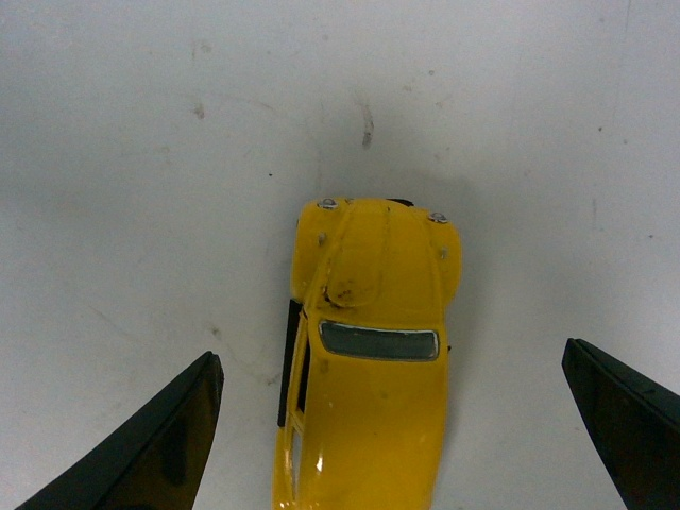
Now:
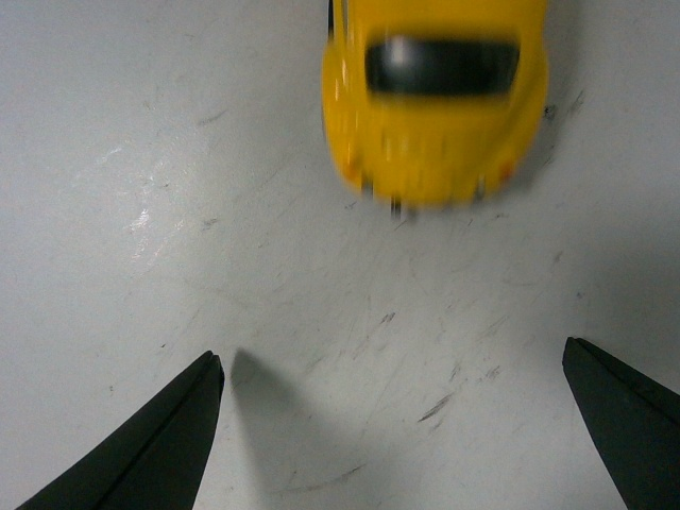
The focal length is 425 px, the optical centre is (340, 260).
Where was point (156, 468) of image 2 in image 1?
on the gripper
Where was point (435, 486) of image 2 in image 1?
out of view
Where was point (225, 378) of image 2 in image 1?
on the gripper
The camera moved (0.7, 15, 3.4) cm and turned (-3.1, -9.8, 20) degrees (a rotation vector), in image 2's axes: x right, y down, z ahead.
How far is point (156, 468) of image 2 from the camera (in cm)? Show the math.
Match in image 1: it moves with the camera, so can't triangulate
Estimated depth ≈ 7.5 cm
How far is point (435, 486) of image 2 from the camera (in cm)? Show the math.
Match in image 1: out of view, so can't triangulate
Estimated depth ≈ 11.3 cm
